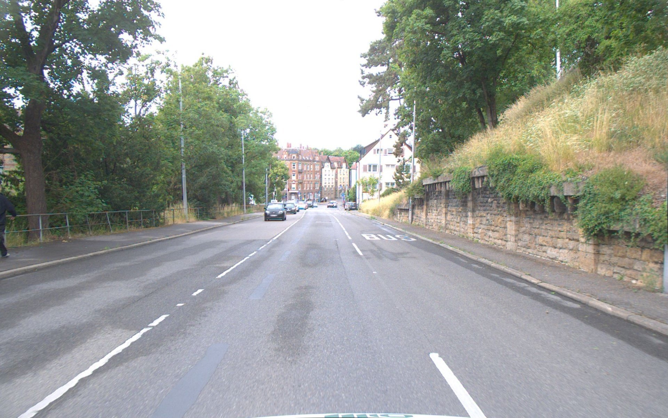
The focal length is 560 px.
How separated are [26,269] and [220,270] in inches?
168

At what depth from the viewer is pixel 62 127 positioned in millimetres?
22206

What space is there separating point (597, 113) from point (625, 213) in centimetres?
684

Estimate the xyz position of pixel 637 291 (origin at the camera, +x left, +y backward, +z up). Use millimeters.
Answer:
(-5034, -9470, -1370)

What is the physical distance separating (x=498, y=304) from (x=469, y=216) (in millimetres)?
14592

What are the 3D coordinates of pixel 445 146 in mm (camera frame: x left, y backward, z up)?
(-7078, -37394, 3768)

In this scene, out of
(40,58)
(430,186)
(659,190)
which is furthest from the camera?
(430,186)

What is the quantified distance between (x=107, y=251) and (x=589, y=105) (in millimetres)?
14935

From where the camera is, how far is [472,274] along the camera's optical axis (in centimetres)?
1253

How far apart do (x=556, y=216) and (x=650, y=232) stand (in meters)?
4.77

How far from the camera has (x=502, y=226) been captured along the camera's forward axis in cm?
1891

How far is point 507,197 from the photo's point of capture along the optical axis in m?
17.5

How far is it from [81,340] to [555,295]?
758 cm

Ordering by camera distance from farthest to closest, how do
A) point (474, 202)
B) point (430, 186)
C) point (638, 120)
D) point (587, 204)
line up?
1. point (430, 186)
2. point (474, 202)
3. point (638, 120)
4. point (587, 204)

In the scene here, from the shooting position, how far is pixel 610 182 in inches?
431

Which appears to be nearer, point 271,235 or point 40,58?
point 40,58

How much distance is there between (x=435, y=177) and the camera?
2847 centimetres

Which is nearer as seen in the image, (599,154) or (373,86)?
(599,154)

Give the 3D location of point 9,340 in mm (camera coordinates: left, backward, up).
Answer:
(3674, -6263, -1428)

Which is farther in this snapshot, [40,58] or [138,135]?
[138,135]

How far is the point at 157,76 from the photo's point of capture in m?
33.5

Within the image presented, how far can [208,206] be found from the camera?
43615 millimetres

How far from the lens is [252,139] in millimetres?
72662
